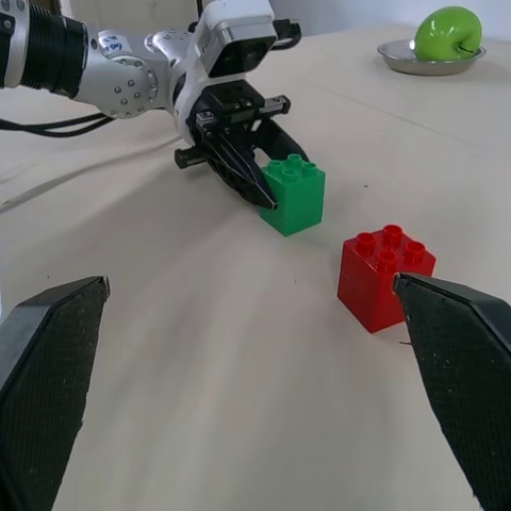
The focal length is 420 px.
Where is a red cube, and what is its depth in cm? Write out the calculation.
Position in the image: (375, 256)
Endpoints: (348, 306), (414, 240)
Apparent size = √((414 − 348)² + (306 − 240)²) = 93 px
True size ≈ 4.7 cm
Depth = focal length × true size / apparent size = 420 × 4.7 / 93 = 21.2 cm
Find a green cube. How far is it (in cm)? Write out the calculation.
Position in the image: (295, 180)
Endpoints: (291, 234), (295, 155)
Apparent size = √((295 − 291)² + (234 − 155)²) = 79 px
True size ≈ 5.2 cm
Depth = focal length × true size / apparent size = 420 × 5.2 / 79 = 27.6 cm
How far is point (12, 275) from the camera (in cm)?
26.8
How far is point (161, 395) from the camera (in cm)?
18.9
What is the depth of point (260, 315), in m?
0.224
